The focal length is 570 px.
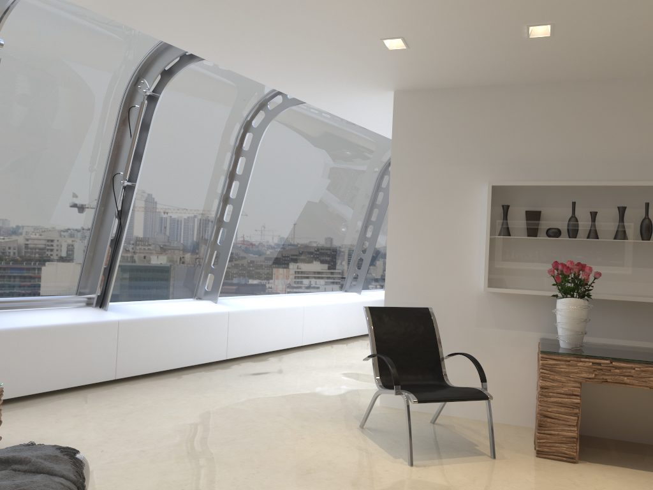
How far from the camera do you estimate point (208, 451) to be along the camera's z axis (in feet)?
12.5

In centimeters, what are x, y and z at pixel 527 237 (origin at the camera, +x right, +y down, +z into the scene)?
(164, -6, 462)

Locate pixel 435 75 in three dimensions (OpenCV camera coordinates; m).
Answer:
(0.91, -1.42, 4.74)

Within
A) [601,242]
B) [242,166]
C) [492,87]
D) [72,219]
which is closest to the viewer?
[601,242]

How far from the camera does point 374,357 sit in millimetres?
4376

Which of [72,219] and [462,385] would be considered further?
[72,219]

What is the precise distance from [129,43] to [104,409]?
315 centimetres

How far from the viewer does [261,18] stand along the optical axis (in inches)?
147

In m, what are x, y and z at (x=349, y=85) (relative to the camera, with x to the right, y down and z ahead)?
(0.21, -1.45, 5.12)

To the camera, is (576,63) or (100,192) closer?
(576,63)

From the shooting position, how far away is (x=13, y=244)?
16.3 ft

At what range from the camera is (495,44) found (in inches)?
158

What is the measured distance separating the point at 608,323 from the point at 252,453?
9.72ft

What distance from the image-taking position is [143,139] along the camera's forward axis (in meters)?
5.39

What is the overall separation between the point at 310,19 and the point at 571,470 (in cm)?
346

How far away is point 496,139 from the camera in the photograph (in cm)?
490

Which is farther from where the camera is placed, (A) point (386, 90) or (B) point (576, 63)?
(A) point (386, 90)

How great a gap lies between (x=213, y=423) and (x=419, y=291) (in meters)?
2.09

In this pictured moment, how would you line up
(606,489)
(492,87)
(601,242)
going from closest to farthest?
1. (606,489)
2. (601,242)
3. (492,87)

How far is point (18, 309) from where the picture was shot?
5.09 meters

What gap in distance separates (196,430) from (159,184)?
284cm

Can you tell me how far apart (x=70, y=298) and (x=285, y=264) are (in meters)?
3.43

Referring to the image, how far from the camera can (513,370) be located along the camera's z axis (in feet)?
15.7
